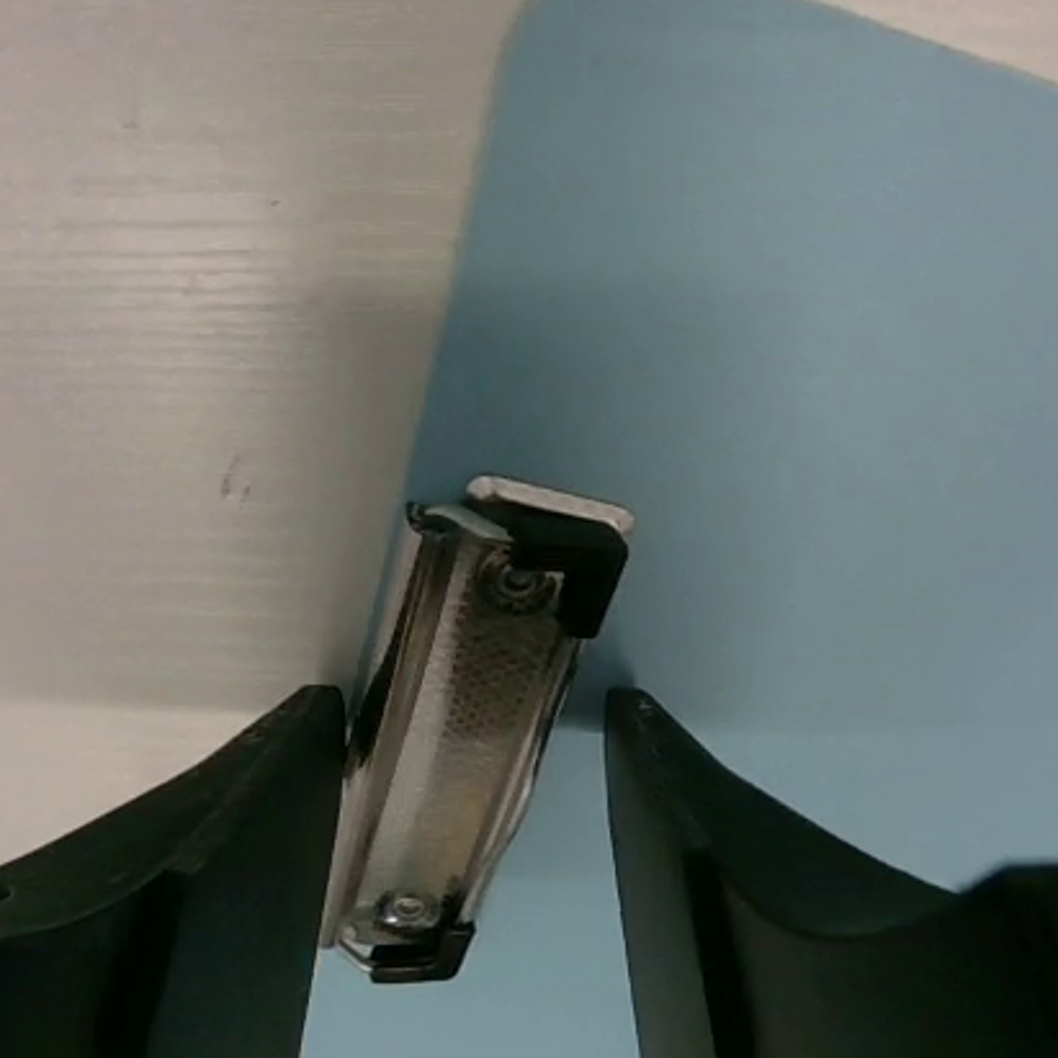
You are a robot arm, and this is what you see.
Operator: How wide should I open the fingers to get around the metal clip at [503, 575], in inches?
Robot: Maybe 1.1 in.
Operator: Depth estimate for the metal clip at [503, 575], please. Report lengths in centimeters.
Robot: It's roughly 12.9 cm from the lens.
